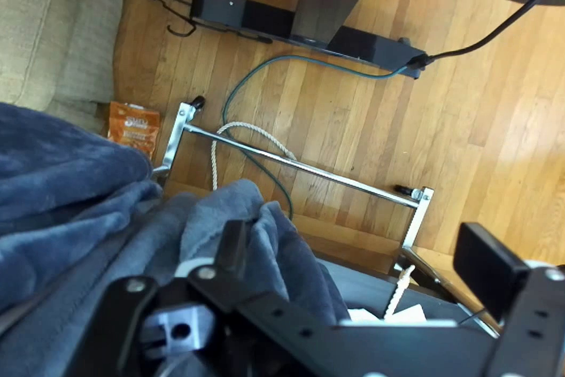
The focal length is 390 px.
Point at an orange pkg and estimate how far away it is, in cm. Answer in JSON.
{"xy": [134, 128], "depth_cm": 113.4}
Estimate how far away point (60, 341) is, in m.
0.224
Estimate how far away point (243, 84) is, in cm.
114.1
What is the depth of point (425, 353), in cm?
8.7
